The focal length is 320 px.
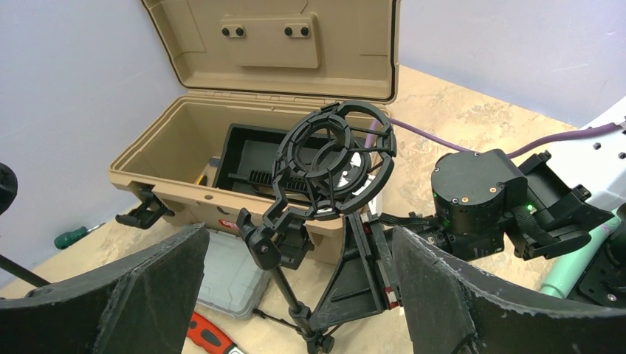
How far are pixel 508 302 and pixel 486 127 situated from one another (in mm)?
745

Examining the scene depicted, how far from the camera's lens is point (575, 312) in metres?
0.045

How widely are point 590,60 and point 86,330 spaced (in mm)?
835

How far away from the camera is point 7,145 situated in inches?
21.06

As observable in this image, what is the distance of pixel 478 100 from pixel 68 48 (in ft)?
2.792

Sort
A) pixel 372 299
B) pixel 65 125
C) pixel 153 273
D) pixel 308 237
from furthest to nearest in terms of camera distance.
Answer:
pixel 65 125 → pixel 308 237 → pixel 372 299 → pixel 153 273

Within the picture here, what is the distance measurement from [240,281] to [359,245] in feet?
0.864

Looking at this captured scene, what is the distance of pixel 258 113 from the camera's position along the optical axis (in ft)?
2.000

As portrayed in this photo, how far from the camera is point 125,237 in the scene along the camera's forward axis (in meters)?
0.654

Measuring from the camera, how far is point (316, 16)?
0.504 metres

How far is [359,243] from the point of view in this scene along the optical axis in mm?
316

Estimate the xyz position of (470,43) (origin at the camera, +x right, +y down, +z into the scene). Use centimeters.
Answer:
(37.1, -33.1, 76.5)

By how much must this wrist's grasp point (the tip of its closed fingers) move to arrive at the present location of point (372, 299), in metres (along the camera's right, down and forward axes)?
(0.061, 0.092, 0.159)

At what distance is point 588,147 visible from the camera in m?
0.263

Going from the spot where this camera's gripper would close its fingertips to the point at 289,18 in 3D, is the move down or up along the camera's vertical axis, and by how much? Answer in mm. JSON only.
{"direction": "up", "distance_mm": 284}

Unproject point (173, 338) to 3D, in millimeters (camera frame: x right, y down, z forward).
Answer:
(-51, 56, 111)

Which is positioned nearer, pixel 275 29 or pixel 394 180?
pixel 275 29

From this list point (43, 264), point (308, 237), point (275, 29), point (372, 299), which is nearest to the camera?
point (372, 299)

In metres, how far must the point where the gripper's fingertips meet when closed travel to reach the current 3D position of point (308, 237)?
0.288

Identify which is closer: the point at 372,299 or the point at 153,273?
the point at 153,273

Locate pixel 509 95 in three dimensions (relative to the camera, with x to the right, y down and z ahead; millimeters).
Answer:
(470, -206, 770)

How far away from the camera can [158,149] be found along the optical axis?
0.603 m

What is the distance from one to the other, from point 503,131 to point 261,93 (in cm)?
52.9

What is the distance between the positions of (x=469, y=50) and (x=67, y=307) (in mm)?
903

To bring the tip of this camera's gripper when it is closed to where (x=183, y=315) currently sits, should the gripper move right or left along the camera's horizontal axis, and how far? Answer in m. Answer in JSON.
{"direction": "left", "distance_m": 0.042}

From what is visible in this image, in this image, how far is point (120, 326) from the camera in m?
0.079

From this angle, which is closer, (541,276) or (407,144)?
(541,276)
